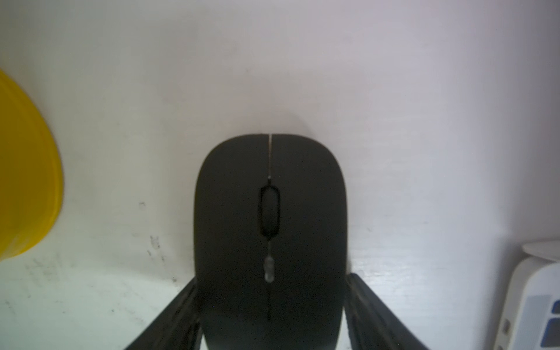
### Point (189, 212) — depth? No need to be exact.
~0.09m

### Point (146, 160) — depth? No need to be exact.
~0.09m

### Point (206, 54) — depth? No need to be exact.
~0.08m

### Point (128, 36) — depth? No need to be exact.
~0.08m

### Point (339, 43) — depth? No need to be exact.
~0.07m

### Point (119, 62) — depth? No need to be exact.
~0.08m

